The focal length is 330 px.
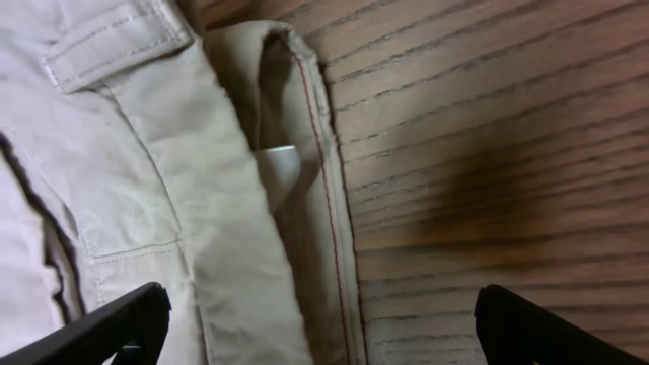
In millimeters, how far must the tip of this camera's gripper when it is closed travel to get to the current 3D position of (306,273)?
37

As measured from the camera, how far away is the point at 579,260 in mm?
111

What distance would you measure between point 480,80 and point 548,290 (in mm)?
77

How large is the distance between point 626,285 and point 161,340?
0.147m

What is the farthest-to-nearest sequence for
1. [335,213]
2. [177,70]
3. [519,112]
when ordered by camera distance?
[335,213] → [519,112] → [177,70]

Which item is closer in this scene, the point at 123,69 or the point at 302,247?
the point at 123,69

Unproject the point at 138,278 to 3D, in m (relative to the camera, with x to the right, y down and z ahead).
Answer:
(-0.071, 0.038, 0.126)

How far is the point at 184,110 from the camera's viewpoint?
91 mm

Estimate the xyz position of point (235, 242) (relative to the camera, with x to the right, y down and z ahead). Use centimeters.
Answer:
(-2.6, 1.9, 10.1)

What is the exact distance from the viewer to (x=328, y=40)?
0.122 metres

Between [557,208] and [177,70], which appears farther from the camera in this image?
[557,208]

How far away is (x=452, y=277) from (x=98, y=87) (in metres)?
0.134

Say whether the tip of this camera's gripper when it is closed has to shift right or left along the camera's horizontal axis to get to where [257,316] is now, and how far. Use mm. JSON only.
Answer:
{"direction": "left", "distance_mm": 20}

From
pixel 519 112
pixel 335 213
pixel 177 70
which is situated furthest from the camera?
pixel 335 213

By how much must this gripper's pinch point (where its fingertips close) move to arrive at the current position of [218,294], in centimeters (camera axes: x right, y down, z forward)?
(-3.3, 0.2, 1.1)

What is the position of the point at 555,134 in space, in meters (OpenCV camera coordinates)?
(0.077, -0.015, 0.108)

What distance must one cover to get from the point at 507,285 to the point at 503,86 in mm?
70

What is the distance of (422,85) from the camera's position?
116 millimetres

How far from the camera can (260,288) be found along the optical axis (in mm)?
102

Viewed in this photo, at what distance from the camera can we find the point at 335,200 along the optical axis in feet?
0.425

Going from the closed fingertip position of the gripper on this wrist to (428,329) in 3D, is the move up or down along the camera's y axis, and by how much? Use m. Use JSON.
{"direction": "down", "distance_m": 0.023}

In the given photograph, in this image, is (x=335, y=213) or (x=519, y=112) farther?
(x=335, y=213)

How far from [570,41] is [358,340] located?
0.131m

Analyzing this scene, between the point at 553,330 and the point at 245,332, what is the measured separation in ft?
0.275

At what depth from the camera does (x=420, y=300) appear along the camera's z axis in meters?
0.126

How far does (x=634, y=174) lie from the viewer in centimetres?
10.3

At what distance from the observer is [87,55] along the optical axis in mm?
90
